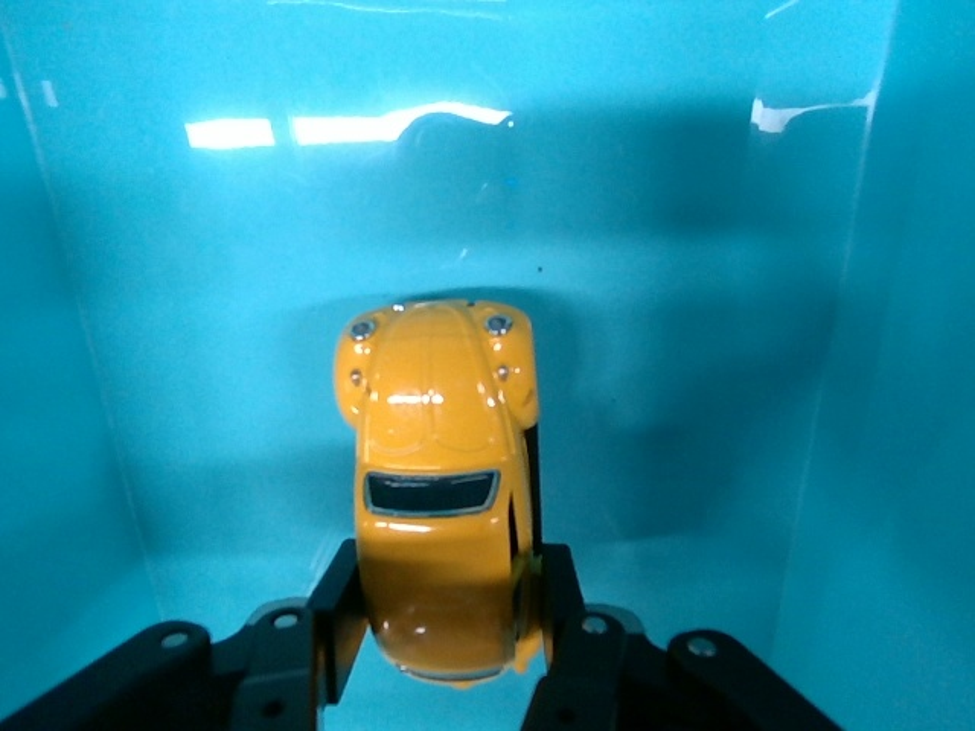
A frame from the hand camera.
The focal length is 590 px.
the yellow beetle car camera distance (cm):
12.9
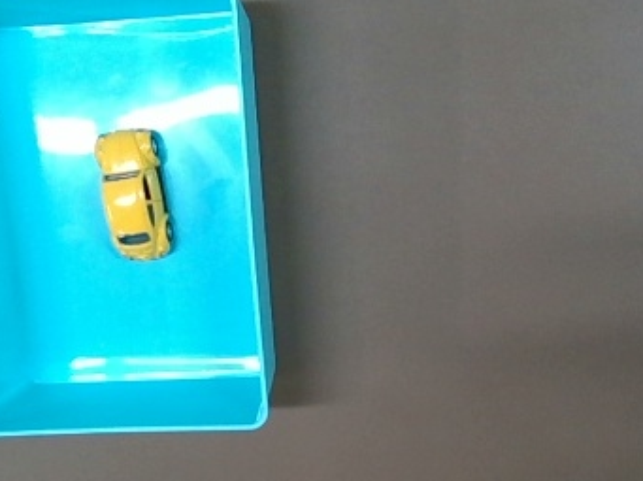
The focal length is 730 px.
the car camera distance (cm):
57.1
